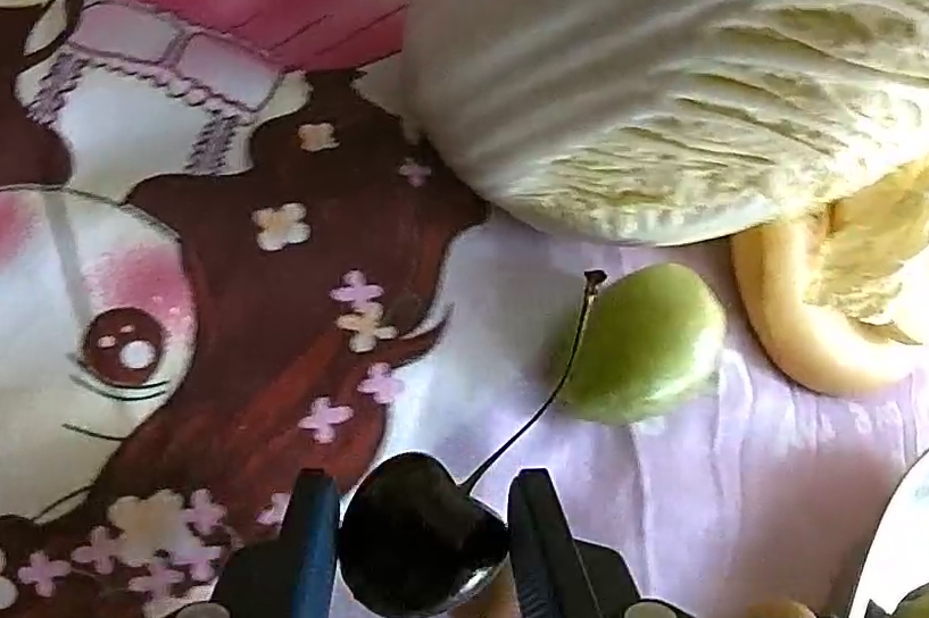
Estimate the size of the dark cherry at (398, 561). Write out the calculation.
Physical span: about 2.6 cm
Endpoints: (361, 603), (463, 491)
Apparent span = sqrt((463 - 361)^2 + (603 - 491)^2) = 151 px
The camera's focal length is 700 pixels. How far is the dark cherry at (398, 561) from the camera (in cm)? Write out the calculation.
Distance from the camera = focal length * physical span / apparent span = 700 * 2.6 / 151 = 12.1 cm
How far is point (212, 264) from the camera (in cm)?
16.1
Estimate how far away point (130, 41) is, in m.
0.17
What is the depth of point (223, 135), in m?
0.17
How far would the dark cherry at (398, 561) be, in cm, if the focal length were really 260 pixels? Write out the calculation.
Distance from the camera = focal length * physical span / apparent span = 260 * 2.6 / 151 = 4.5 cm
